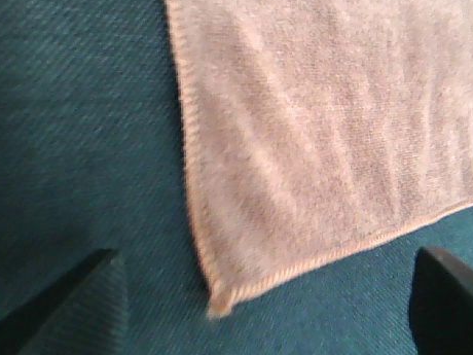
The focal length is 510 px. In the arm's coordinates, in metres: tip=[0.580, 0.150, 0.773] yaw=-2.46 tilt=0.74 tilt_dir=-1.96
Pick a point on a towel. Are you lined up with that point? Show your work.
Towel: pixel (362, 93)
Going straight down, the gripper lands at: (166, 246)
Gap right in the picture: about 0.101 m
Gap up in the picture: about 0.055 m
Picture right, in the arm's axes = (cos(yaw), sin(yaw)) = (cos(-2.46), sin(-2.46)) = (-0.777, -0.630)
Picture up, in the arm's axes = (-sin(yaw), cos(yaw)) = (0.630, -0.777)
Move = gap right * picture right + gap up * picture up = 0.101 * (-0.777, -0.630) + 0.055 * (0.630, -0.777) = (-0.044, -0.106) m
Target = tip + move = (0.580, 0.150) + (-0.044, -0.106) = (0.536, 0.044) m
Distance to move = sqrt((-0.044)^2 + (-0.106)^2) = 0.115 m
Lined up (within 0.02 m)? 0.115 >= 0.02, so no
